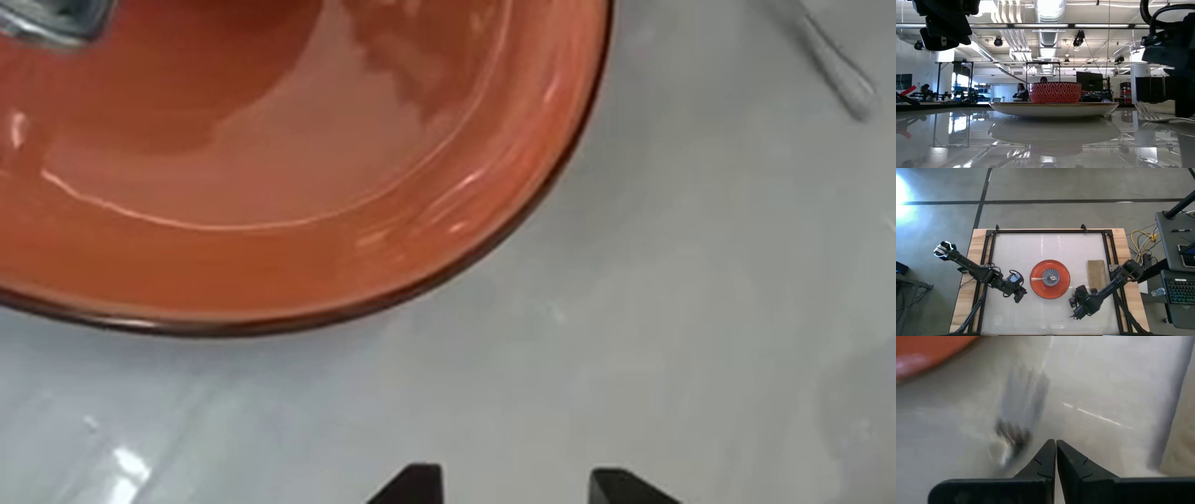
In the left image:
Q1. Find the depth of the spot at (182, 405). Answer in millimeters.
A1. about 223 mm

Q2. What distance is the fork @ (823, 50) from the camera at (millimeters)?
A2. about 405 mm

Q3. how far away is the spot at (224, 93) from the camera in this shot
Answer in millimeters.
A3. about 243 mm

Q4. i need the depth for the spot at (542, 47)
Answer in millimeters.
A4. about 284 mm

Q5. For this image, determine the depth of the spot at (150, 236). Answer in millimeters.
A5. about 211 mm

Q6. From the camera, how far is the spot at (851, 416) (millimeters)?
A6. about 350 mm

